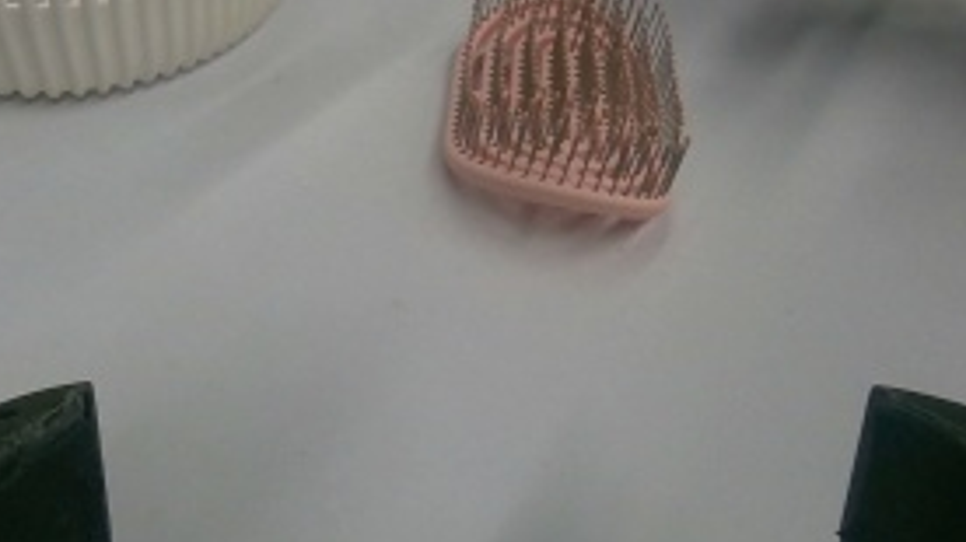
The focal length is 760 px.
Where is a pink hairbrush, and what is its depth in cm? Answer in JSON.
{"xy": [568, 141], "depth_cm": 23.5}
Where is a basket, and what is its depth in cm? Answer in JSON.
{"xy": [22, 19], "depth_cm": 20.7}
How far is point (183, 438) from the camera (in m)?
0.169
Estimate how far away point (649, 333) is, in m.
0.208
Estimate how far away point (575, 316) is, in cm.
20.8
